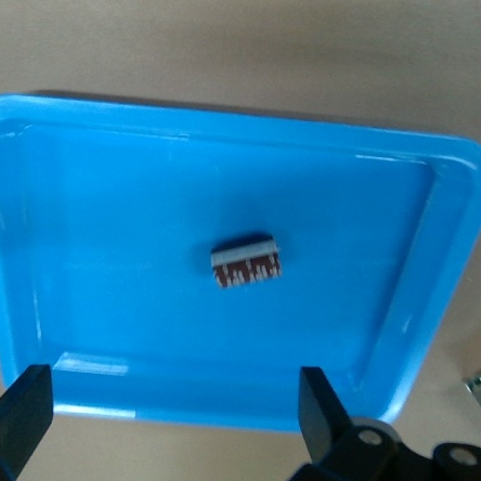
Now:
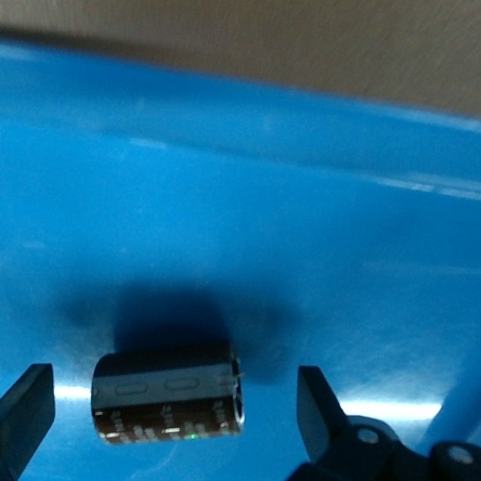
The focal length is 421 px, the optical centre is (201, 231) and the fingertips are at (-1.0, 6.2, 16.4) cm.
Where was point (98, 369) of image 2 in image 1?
[211, 251]
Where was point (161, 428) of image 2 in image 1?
[245, 271]
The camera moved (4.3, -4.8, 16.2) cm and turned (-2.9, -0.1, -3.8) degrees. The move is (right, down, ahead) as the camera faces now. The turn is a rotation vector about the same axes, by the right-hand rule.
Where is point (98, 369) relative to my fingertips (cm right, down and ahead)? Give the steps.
In image 1: (211, 251)
Lens distortion: small
Without the rotation = (211, 251) rotated by (2.9, 0.1, 3.8) degrees = (211, 230)
Disparity in y = 230 − 369 = -139 px
Pixels from centre = 230 − 231 = -1 px
Depth = (focal length × move down − pixels from centre × move ahead) ÷ disparity = (421 × (-4.8) − (-1) × 16.2) ÷ (-139) = (-2020.8 − (-16.2)) ÷ (-139) = -2004.6 ÷ (-139) = 14.4 cm
Right of the camera = (x − centre x) × depth ÷ focal length = (98 − 201) × 14.4 ÷ 421 = -3.5 cm
Down from the camera = (y − centre y) × depth ÷ focal length = (369 − 231) × 14.4 ÷ 421 = 4.7 cm
Offset = (right, down, depth) − fingertips = (-3.5, 4.7, 14.4) − (-1.0, 6.2, 16.4) = (-2.5, -1.5, -2.0) cm
Between the fingers? maybe
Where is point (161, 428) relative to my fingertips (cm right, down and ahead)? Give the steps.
In image 1: (245, 271)
Lens distortion: small
Without the rotation = (245, 271) rotated by (2.9, 0.1, 3.8) degrees = (244, 252)
Disparity in y = 252 − 428 = -176 px
Pixels from centre = 252 − 231 = 21 px
Depth = (focal length × move down − pixels from centre × move ahead) ÷ disparity = (421 × (-4.8) − 21 × 16.2) ÷ (-176) = (-2020.8 − 340.2) ÷ (-176) = -2361 ÷ (-176) = 13.4 cm
Right of the camera = (x − centre x) × depth ÷ focal length = (161 − 201) × 13.4 ÷ 421 = -1.3 cm
Down from the camera = (y − centre y) × depth ÷ focal length = (428 − 231) × 13.4 ÷ 421 = 6.3 cm
Offset = (right, down, depth) − fingertips = (-1.3, 6.3, 13.4) − (-1.0, 6.2, 16.4) = (-0.3, 0.1, -3.0) cm
Between the fingers? maybe
